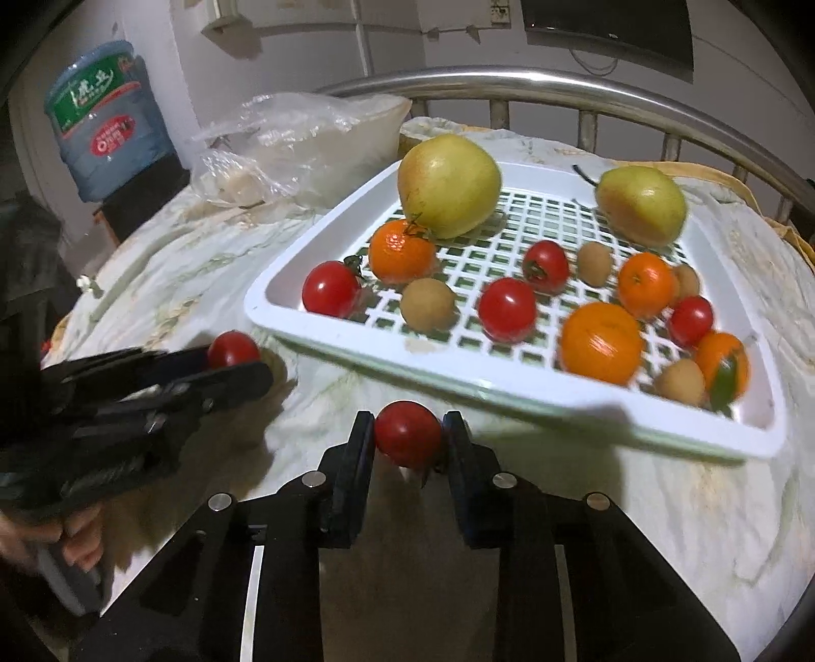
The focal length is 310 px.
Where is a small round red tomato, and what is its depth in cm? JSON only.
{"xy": [407, 433], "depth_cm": 10.5}
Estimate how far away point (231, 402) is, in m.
0.12
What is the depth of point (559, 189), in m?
0.24
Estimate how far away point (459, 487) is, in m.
0.08
